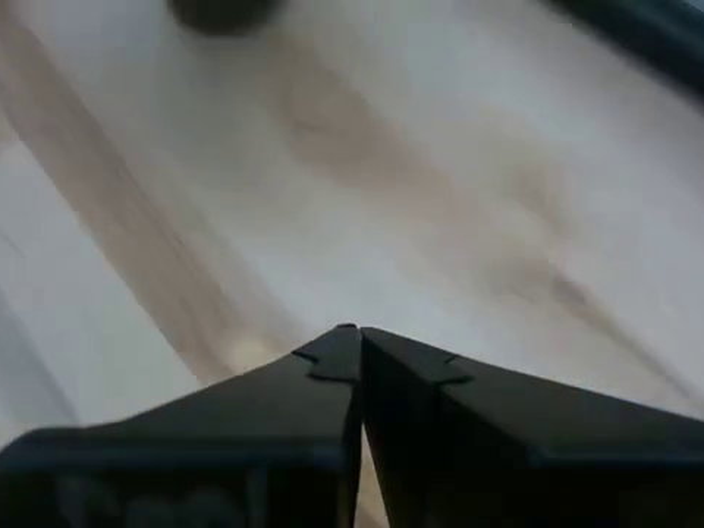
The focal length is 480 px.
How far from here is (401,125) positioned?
20.7 centimetres

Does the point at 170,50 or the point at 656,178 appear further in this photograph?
the point at 170,50

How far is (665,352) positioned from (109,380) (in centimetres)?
20.5

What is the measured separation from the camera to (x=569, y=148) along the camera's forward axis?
0.202 metres

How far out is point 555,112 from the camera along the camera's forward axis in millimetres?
207

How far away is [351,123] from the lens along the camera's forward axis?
208 mm

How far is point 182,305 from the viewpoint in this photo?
0.185 meters

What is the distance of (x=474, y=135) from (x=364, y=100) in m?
0.050

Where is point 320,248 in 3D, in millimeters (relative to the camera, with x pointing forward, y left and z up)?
(191, 13, 6)

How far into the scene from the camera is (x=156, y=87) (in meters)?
0.217

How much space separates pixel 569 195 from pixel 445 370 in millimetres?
149

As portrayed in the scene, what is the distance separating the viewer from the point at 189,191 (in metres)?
0.200

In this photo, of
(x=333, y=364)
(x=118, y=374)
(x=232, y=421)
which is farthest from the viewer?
(x=118, y=374)

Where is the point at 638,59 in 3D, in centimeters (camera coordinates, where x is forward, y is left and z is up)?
(21.4, -12.3, 8.8)

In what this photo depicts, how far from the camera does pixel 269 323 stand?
182 millimetres

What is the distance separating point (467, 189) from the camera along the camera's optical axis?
0.198 m

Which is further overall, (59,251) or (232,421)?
(59,251)

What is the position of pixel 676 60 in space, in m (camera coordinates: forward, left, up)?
(0.213, -0.137, 0.086)

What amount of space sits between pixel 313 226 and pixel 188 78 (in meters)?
0.097

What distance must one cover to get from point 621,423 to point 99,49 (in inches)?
10.27

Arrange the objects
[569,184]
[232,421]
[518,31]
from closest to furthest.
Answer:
[232,421] → [569,184] → [518,31]

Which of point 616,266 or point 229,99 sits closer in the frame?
point 616,266

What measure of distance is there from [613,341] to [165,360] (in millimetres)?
166
